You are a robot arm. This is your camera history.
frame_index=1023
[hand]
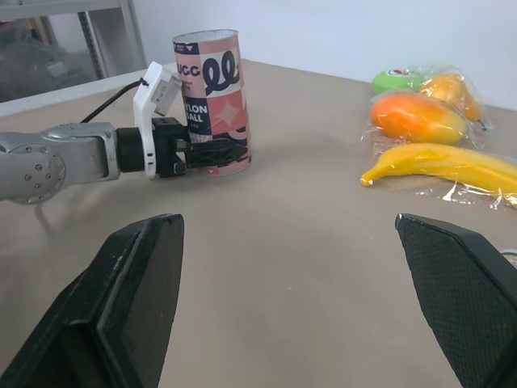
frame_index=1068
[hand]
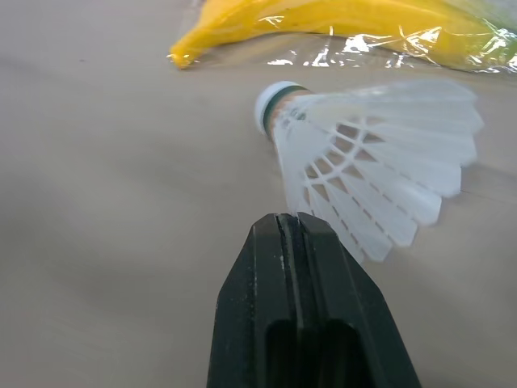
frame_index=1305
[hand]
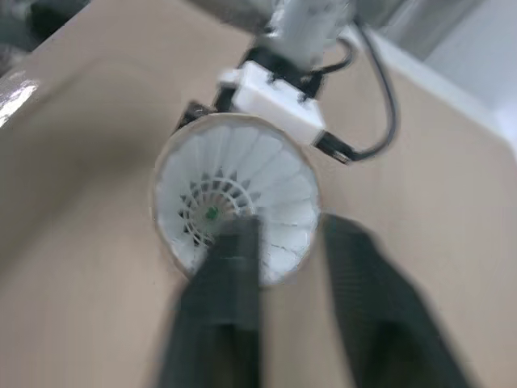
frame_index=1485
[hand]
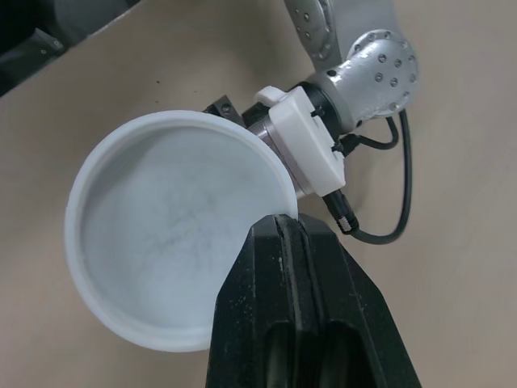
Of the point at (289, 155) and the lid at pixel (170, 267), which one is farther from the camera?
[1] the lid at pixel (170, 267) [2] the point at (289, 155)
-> 2
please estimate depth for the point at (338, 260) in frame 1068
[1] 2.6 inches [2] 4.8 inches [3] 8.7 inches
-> 1
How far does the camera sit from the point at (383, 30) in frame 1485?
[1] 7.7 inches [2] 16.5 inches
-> 1
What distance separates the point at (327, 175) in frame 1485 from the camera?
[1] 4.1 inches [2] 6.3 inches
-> 2
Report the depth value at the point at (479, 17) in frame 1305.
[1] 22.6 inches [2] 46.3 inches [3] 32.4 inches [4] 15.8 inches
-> 3
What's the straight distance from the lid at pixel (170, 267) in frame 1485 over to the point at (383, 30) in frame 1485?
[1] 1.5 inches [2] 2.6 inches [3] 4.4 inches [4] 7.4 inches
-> 4
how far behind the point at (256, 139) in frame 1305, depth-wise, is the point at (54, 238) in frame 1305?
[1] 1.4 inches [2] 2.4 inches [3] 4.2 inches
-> 2
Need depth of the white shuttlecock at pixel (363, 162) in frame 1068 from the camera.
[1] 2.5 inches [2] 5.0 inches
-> 2
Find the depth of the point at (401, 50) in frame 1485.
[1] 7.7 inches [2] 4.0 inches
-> 1
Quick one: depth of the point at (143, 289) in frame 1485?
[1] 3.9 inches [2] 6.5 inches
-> 1
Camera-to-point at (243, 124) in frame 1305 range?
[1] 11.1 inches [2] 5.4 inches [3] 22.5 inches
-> 2
